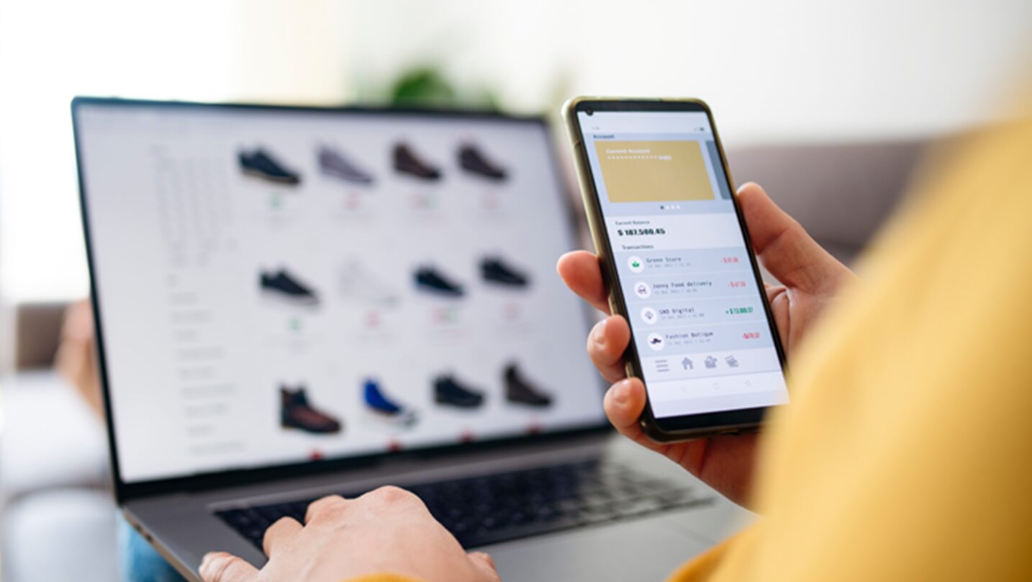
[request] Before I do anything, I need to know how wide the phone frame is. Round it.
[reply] Just about 0.07 m.
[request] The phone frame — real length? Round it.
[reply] Approximately 0.15 m.
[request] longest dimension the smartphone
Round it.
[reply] Around 0.16 m, longest side.
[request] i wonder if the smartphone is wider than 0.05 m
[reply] yes
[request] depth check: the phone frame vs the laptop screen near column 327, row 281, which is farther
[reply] The laptop screen is deeper.
